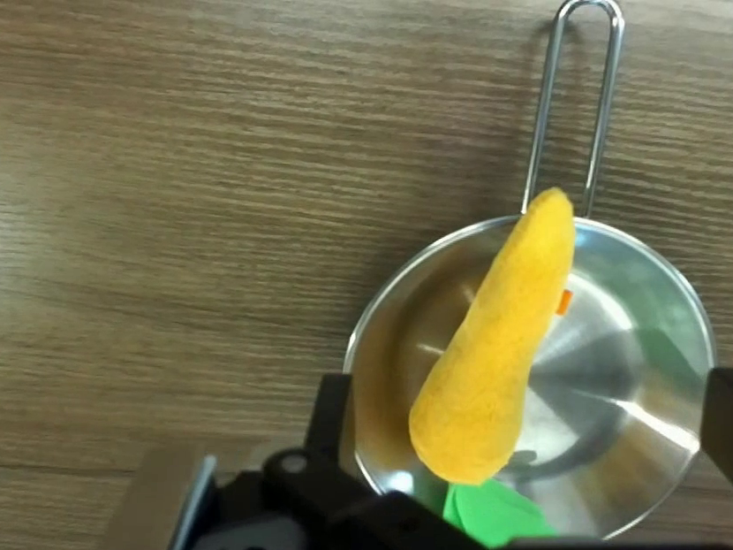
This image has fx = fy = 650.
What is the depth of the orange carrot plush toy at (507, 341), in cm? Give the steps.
True size ≈ 9.7 cm
Endpoints: (437, 475), (573, 216)
Size in the image = √((573 − 437)² + (475 − 216)²) = 293 px
Distance from the camera = focal length × true size ÷ size in the image = 650 × 9.7 ÷ 293 = 21.5 cm
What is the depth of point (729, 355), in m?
0.263
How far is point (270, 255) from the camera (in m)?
0.249
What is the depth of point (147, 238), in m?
0.248
